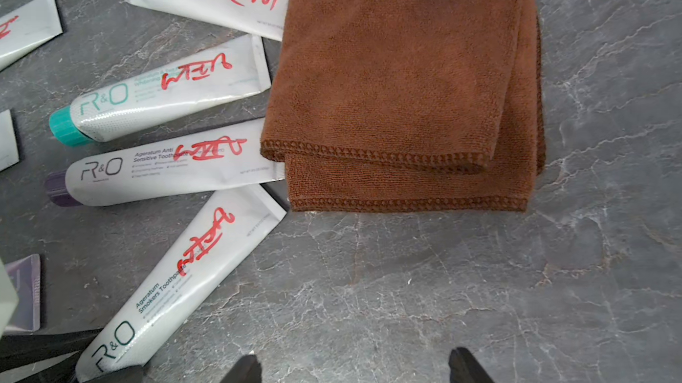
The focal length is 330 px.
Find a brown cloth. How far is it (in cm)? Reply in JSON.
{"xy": [404, 118], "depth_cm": 18.3}
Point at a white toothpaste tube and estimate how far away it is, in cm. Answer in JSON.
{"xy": [240, 214], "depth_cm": 22.6}
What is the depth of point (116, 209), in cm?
25.1
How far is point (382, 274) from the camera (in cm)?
20.3
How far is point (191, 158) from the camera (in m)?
0.222
